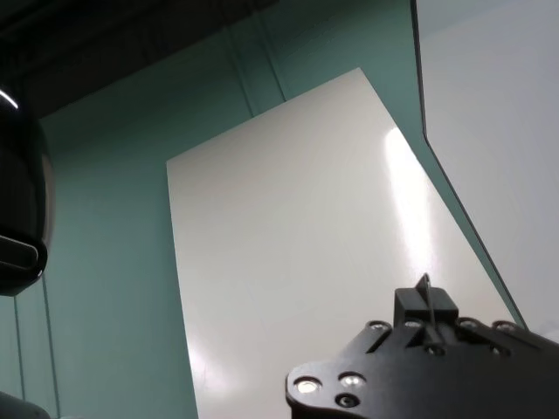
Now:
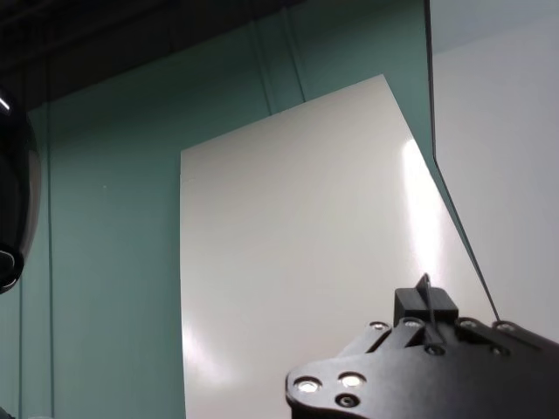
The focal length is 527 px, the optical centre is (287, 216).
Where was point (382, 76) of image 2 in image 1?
[359, 69]
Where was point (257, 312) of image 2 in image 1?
[259, 312]
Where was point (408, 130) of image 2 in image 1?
[391, 120]
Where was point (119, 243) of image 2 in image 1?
[112, 258]
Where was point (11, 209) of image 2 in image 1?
[31, 208]
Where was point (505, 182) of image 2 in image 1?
[499, 152]
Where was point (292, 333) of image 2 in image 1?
[296, 328]
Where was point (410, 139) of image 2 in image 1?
[394, 128]
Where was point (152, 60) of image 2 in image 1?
[128, 74]
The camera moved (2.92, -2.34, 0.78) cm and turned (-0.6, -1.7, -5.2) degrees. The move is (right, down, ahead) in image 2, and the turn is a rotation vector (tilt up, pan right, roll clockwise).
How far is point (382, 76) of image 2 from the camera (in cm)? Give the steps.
Match in image 1: (359, 69)
Lens distortion: small
Without the rotation = (359, 69) rotated by (0.6, 1.7, 5.2) degrees = (389, 70)
Shift in x = 389 - 382 = 7 px, too small to triangulate
Depth by eye: about 192.6 cm
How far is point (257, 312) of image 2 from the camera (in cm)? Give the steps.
Match in image 1: (259, 312)
Lens distortion: small
Without the rotation = (259, 312) rotated by (0.6, 1.7, 5.2) degrees = (266, 304)
Shift in x = 266 - 257 = 9 px, too small to triangulate
Depth by eye: about 150.9 cm
